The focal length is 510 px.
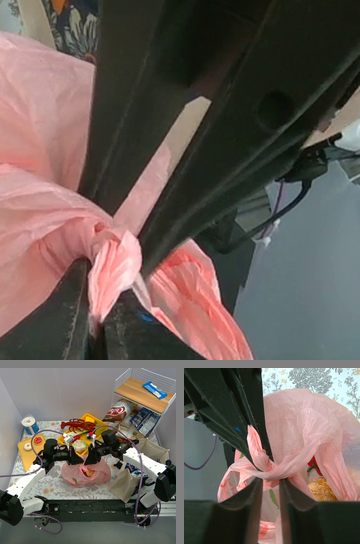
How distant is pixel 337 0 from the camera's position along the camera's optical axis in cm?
10.0

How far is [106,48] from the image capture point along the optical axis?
0.420 ft

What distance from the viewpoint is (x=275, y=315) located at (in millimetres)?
595

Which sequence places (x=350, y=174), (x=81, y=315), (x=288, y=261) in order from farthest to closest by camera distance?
(x=350, y=174) > (x=288, y=261) > (x=81, y=315)

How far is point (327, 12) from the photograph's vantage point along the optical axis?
0.10 m

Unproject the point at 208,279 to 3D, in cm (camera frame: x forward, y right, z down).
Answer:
(23.9, 1.3, 4.7)

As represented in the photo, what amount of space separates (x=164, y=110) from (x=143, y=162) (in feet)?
0.06

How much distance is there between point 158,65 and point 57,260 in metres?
0.07

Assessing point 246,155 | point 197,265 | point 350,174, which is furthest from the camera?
point 350,174

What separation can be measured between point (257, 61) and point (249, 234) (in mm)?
472

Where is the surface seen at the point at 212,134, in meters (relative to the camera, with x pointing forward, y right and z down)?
(0.127, 0.007, -0.011)

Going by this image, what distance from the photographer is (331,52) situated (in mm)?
107

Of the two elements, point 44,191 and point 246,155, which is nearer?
point 246,155

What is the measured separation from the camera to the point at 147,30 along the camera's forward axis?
4.78 inches

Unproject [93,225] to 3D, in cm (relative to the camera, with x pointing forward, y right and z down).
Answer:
(14.5, -2.5, 1.3)

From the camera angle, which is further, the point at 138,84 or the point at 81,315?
the point at 138,84

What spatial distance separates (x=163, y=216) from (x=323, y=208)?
0.66 m

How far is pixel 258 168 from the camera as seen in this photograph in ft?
0.53

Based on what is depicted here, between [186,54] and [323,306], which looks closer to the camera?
[186,54]

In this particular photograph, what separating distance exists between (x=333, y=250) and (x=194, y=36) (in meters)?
0.66

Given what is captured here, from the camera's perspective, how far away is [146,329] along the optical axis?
9.2cm

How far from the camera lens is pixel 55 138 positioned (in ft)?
0.69

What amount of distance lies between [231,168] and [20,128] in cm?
12.0
